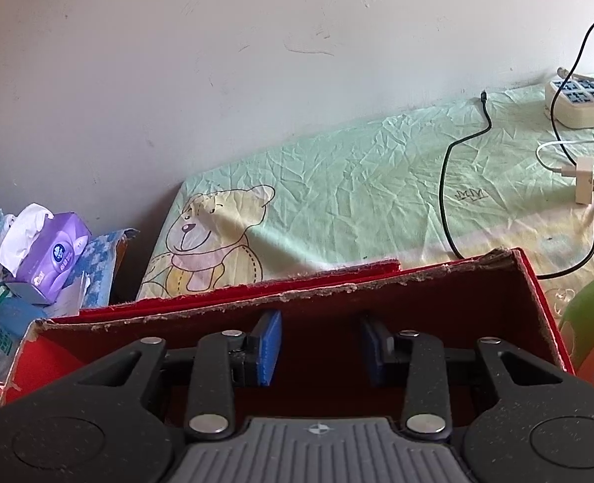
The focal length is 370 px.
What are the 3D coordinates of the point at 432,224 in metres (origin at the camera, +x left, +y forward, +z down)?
(-0.128, 0.334, -0.016)

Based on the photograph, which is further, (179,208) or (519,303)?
(179,208)

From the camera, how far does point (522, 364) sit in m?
0.07

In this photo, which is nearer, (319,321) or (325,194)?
(319,321)

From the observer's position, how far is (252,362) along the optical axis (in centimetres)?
9.6

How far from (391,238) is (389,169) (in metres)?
0.12

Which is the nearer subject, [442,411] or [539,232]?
[442,411]

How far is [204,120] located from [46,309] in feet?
1.22

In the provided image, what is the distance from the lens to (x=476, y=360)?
0.275ft

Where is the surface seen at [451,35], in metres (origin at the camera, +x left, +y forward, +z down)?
(-0.212, 0.427, -0.287)

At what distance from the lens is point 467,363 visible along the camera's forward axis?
8.5cm

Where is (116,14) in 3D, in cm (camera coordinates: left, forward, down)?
(25.8, 40.1, -30.9)

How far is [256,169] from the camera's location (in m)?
0.51

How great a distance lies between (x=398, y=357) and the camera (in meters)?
0.09

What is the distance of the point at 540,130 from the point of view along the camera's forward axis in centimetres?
37.7

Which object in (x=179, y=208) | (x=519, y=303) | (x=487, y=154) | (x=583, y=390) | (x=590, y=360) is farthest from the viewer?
(x=179, y=208)

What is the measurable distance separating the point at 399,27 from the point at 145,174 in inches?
17.86

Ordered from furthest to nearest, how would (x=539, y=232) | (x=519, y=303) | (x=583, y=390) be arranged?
(x=539, y=232)
(x=519, y=303)
(x=583, y=390)

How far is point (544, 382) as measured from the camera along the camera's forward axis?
0.06 m

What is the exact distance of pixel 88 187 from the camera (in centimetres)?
58.9

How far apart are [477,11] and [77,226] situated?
69.0 cm

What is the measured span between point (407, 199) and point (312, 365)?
0.25 meters

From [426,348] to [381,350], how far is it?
1.4 cm
